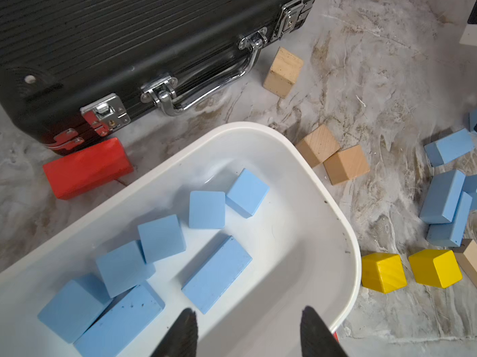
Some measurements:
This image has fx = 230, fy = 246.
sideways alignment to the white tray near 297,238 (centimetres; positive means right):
5
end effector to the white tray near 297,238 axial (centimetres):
13
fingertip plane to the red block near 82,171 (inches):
4
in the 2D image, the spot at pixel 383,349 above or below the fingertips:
below
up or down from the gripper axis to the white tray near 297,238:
down
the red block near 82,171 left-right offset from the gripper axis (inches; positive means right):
-5
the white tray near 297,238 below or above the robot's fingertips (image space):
above
